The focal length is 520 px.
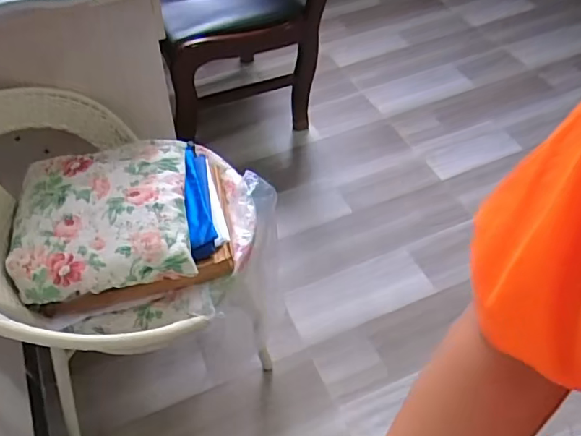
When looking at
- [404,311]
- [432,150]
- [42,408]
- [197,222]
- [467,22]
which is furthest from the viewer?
[467,22]

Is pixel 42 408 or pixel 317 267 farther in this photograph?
pixel 317 267

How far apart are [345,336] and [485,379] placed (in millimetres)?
935

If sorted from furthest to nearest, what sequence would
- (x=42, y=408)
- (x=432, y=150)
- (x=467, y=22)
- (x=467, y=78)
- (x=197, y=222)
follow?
(x=467, y=22)
(x=467, y=78)
(x=432, y=150)
(x=42, y=408)
(x=197, y=222)

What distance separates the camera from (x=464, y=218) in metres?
1.447

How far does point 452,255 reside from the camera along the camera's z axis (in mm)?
1377

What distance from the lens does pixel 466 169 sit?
155.1 centimetres

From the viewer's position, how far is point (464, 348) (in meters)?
0.339

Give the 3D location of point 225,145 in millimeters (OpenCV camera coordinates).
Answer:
(-206, -229, 1617)

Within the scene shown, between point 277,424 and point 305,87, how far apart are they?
90.6 cm

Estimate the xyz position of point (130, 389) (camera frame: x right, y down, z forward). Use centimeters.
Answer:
(-34.7, 36.9, 111.6)

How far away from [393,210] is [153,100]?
2.395ft

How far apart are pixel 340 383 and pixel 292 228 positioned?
0.427 metres

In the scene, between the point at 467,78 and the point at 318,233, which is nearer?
the point at 318,233

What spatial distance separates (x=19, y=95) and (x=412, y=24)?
4.843 feet

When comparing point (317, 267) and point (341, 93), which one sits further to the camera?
point (341, 93)

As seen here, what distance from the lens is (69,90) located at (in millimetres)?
924

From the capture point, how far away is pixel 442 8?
196.9 cm

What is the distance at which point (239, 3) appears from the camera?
1.298m

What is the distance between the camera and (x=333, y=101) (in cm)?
170.0

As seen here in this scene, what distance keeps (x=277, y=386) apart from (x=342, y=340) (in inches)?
7.37

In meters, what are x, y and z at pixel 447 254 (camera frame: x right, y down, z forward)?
(0.394, 0.091, 1.380)

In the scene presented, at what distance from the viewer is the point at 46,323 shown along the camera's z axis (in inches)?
31.22
